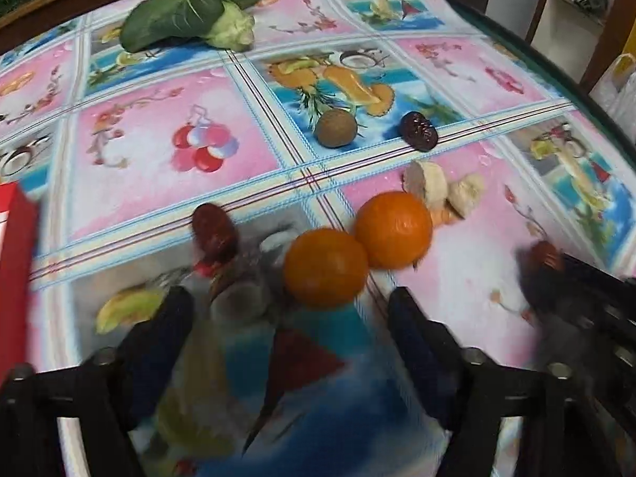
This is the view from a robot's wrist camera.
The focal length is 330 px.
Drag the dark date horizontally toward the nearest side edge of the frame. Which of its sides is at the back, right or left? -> left
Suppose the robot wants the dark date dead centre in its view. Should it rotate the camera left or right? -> right
